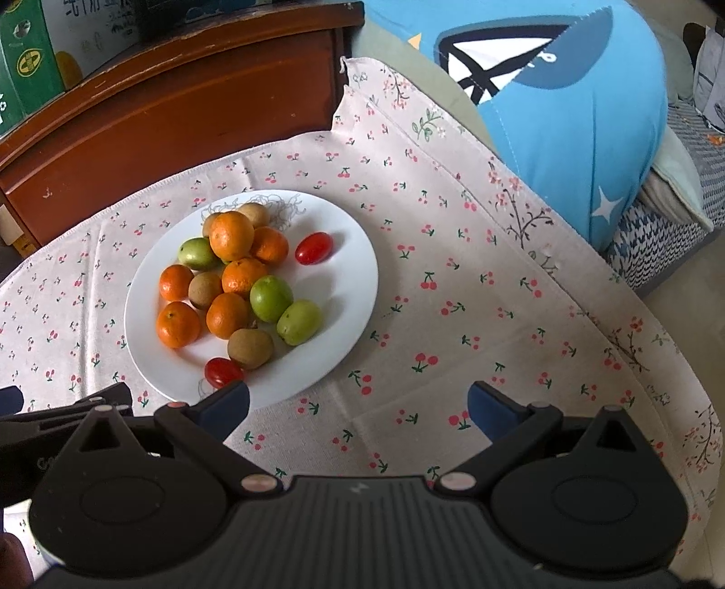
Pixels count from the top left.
Which is further into the scene, pixel (465, 23) or pixel (380, 239)? Answer in a sentence.
=> Pixel (380, 239) is further away.
What distance separates pixel (83, 269) from the camera? Answer in a sentence.
=> Pixel (83, 269) sits about 274mm away.
Would you say pixel (412, 262) lies more than 200mm from where the camera is? True or false?
=> true
Please compute the straight-line distance between pixel (68, 298) and pixel (371, 358). Tell me briefly.
=> 317mm or so.
Compare the depth of pixel (68, 298) and pixel (371, 358). Which is farther? Tell me briefly.
=> pixel (68, 298)
distance from pixel (380, 239) to pixel (412, 262)? Tell me briefly.
=> ~35mm
What's the distance to pixel (371, 340) from the camera position? Answer in a sentence.
=> I'd say 228mm.
